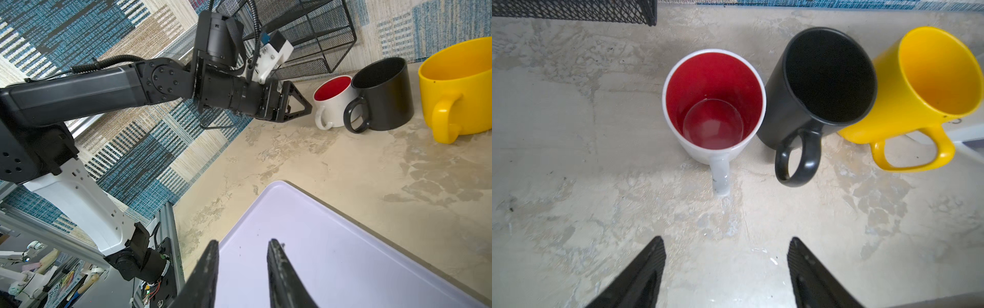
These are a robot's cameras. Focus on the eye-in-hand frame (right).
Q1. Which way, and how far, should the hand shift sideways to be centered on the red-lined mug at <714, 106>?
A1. 1.5cm to the left

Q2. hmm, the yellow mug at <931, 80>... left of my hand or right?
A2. Right

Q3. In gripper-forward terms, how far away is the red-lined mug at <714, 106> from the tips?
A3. 15.5cm

